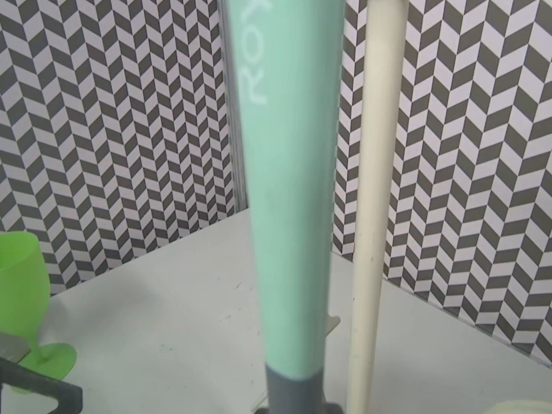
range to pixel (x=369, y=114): 193 mm
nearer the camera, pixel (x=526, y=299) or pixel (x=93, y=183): Pixel (x=526, y=299)
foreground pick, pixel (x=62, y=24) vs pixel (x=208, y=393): Pixel (x=208, y=393)
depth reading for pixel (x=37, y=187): 584 mm
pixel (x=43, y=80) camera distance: 542 mm
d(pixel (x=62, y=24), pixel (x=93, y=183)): 238 mm
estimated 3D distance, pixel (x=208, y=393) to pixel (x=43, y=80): 475 mm
